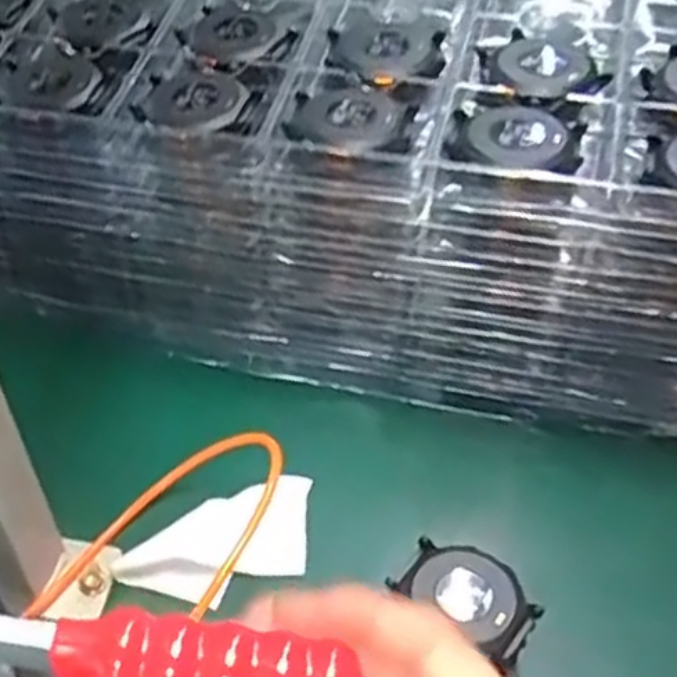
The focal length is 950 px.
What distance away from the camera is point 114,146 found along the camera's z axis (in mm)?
423

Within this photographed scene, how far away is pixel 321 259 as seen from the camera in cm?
44.4

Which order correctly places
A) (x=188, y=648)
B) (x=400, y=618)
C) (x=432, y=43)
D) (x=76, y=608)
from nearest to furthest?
(x=188, y=648) < (x=400, y=618) < (x=76, y=608) < (x=432, y=43)

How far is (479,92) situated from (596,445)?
0.181 metres

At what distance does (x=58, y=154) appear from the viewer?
43.1cm

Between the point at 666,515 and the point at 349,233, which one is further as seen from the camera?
the point at 666,515

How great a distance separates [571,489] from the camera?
49.8 cm

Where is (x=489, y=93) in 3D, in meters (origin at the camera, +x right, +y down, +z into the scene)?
(0.066, -0.108, 0.438)

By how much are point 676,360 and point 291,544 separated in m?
0.189

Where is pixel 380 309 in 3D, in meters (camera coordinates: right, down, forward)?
(0.019, -0.013, 0.459)

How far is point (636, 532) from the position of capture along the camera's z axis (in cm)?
50.1

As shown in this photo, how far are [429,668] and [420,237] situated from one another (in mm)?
227

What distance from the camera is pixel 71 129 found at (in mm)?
421

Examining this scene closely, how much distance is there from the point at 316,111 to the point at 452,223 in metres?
0.077

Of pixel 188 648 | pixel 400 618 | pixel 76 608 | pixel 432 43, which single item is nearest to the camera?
pixel 188 648

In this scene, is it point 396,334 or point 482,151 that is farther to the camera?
point 396,334

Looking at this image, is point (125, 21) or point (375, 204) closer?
point (375, 204)

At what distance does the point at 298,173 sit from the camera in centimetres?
41.4

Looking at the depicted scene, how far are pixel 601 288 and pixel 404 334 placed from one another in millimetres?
93

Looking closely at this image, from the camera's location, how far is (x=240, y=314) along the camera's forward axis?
0.476 m

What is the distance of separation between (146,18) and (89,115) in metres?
0.087

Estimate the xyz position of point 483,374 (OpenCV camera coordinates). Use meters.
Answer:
(0.070, 0.018, 0.469)

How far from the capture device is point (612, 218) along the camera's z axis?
1.289 ft
